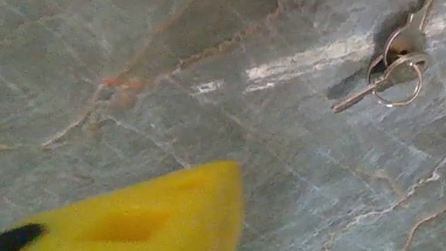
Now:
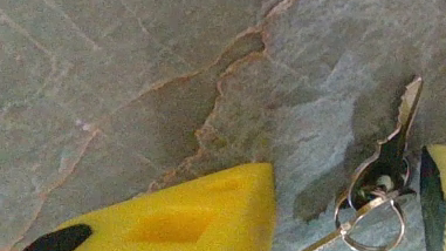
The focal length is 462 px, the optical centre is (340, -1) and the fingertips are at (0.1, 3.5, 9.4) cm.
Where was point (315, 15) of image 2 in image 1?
out of view
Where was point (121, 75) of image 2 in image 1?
out of view
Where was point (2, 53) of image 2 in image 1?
out of view
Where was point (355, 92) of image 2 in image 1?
out of view
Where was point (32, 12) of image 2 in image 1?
out of view
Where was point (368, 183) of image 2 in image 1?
[396, 49]
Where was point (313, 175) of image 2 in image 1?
[356, 41]
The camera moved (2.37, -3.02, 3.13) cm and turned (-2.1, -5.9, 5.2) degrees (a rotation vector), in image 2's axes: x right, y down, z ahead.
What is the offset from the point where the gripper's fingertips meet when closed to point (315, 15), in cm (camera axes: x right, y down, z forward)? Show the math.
Same point in image 1: out of view, so can't triangulate
Estimated depth ≈ 8.2 cm
Right of the camera = (x − centre x) × depth / focal length = (315 − 340) × 8.2 / 462 = -0.4 cm
Down from the camera = (y − centre y) × depth / focal length = (15 − (-1)) × 8.2 / 462 = 0.3 cm
Offset = (right, down, depth) − fingertips = (-0.4, 0.3, 8.2) − (0.1, 3.5, 9.4) = (-0.5, -3.2, -1.2) cm
If I closed now, would that point be between the fingertips? no
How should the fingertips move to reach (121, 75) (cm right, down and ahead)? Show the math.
Same point in image 1: out of view, so can't triangulate
Estimated depth ≈ 8.2 cm
Right of the camera = (x − centre x) × depth / focal length = (121 − 340) × 8.2 / 462 = -3.9 cm
Down from the camera = (y − centre y) × depth / focal length = (75 − (-1)) × 8.2 / 462 = 1.3 cm
Offset = (right, down, depth) − fingertips = (-3.9, 1.3, 8.2) − (0.1, 3.5, 9.4) = (-4.0, -2.2, -1.2) cm
If I closed now, would that point be between the fingertips? no
